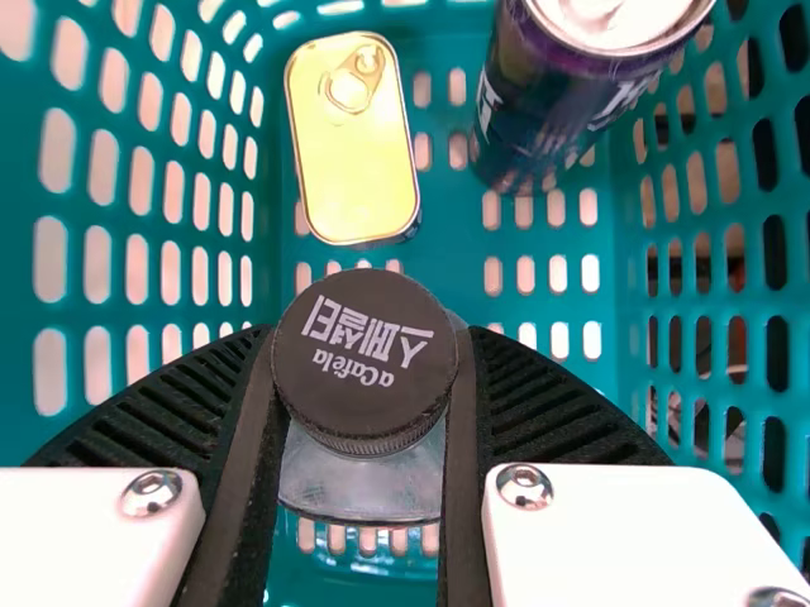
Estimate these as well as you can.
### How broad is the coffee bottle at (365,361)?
34 millimeters

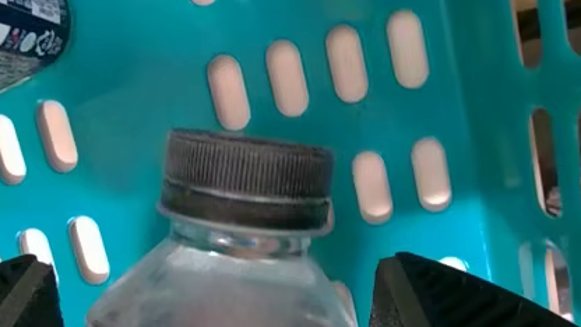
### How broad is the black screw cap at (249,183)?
19 millimeters

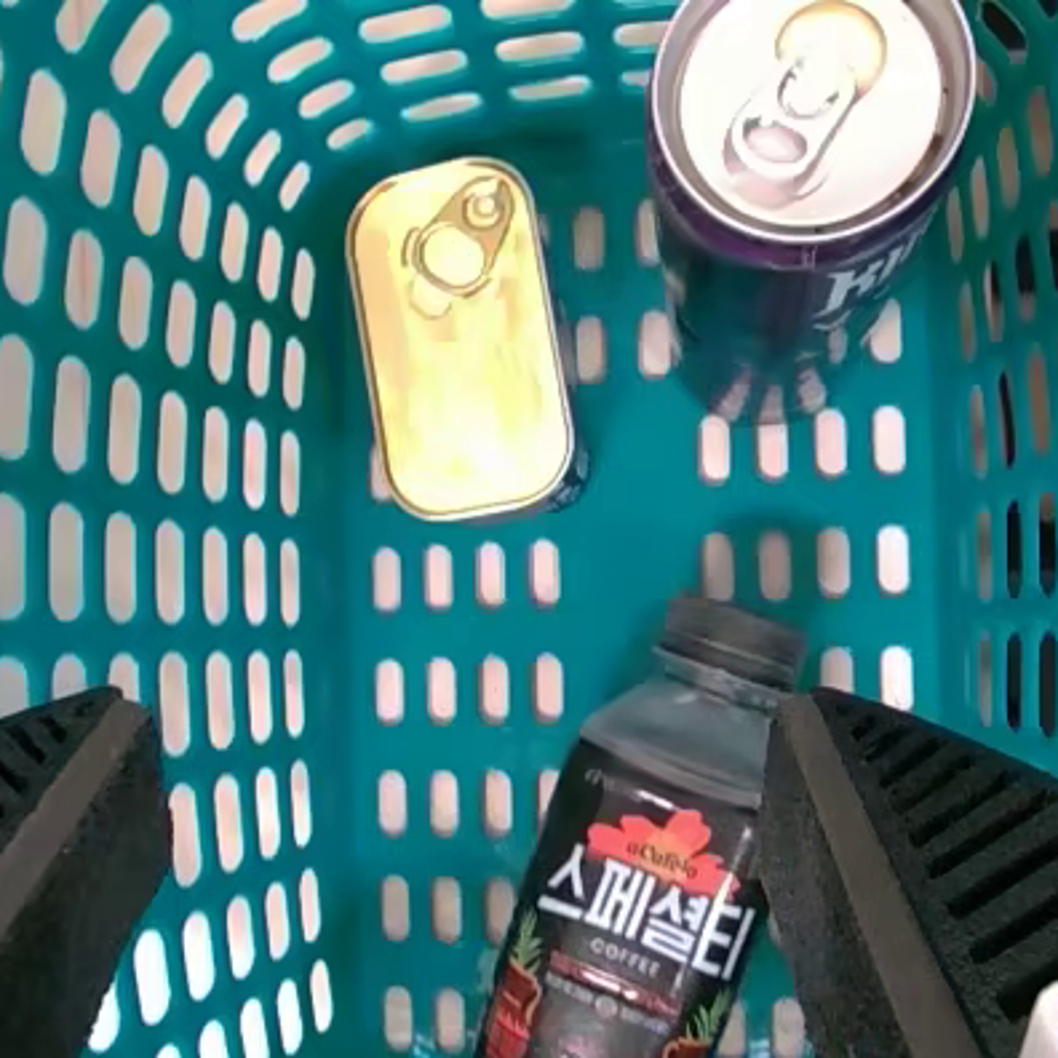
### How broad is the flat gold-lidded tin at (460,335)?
56 millimeters

